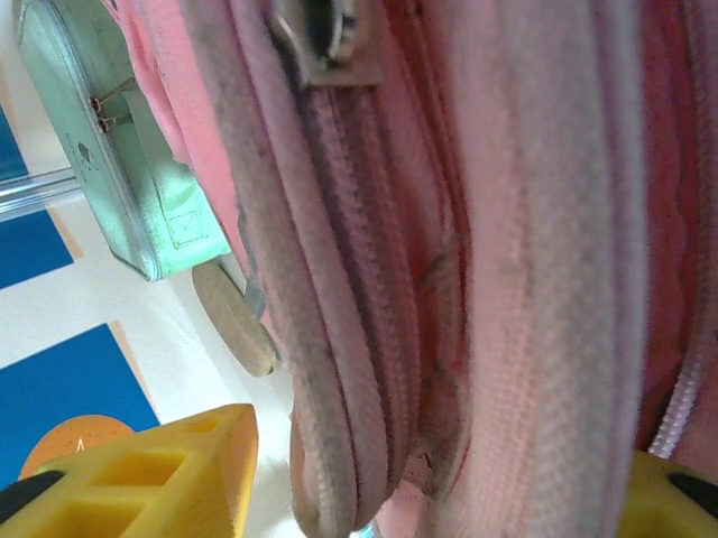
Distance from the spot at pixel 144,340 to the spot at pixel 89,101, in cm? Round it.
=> Approximately 45 cm.
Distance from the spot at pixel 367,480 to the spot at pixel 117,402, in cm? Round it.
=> Approximately 71 cm.
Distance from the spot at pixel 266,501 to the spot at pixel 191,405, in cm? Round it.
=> Approximately 19 cm.
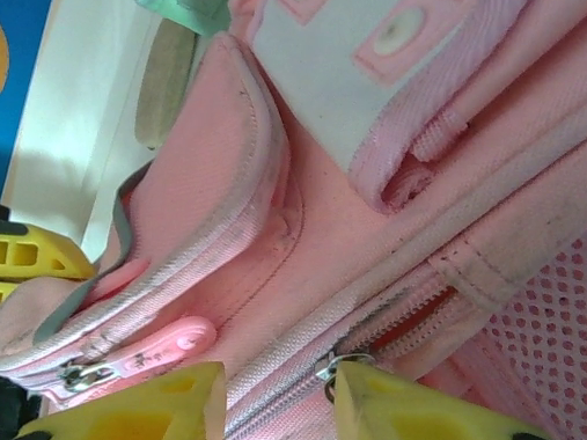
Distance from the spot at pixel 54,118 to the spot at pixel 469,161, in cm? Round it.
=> Approximately 74 cm.
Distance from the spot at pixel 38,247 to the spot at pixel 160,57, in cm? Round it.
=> Approximately 35 cm.
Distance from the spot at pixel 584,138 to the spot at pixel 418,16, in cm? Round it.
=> Approximately 5 cm.
